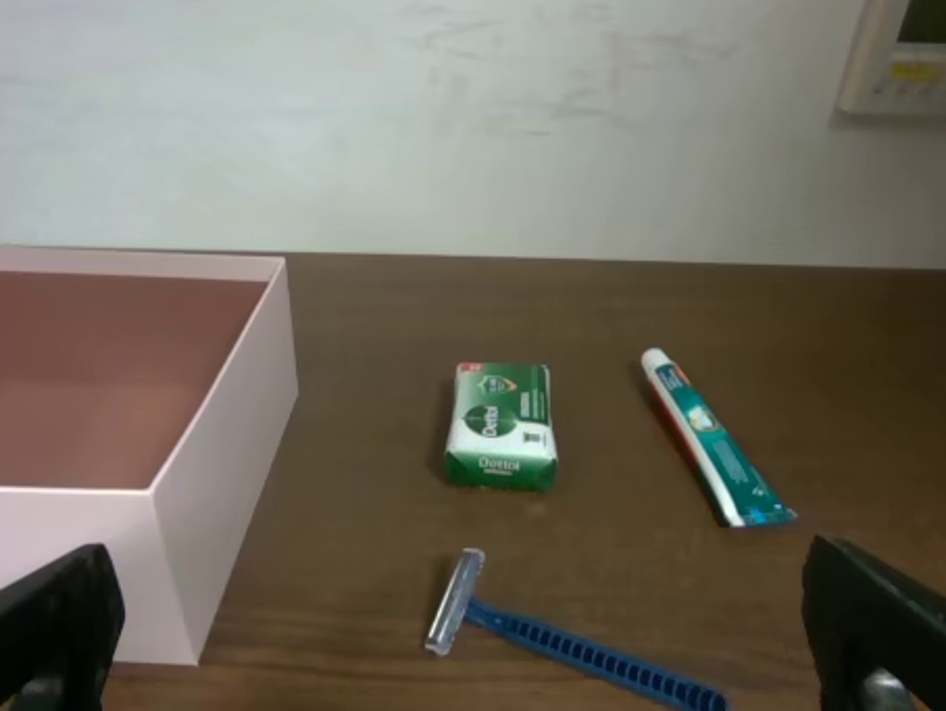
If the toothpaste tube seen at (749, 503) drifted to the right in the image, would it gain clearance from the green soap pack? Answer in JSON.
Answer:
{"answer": "yes"}
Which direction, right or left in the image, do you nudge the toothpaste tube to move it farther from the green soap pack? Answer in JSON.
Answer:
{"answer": "right"}
